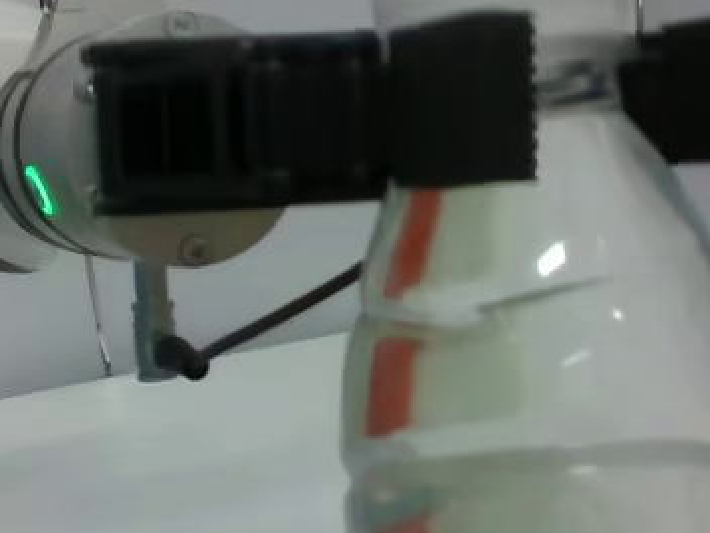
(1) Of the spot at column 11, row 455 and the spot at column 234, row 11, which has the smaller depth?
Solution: the spot at column 11, row 455
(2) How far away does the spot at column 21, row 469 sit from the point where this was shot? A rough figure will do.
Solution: 67 centimetres
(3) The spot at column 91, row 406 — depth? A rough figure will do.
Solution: 76 centimetres
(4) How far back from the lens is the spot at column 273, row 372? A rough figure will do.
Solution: 79 centimetres
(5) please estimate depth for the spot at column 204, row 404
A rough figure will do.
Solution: 75 centimetres
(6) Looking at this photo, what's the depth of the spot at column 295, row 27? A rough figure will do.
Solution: 83 centimetres
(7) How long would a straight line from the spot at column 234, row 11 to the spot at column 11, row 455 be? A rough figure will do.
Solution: 33 centimetres
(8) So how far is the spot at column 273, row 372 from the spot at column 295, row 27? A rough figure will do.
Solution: 23 centimetres
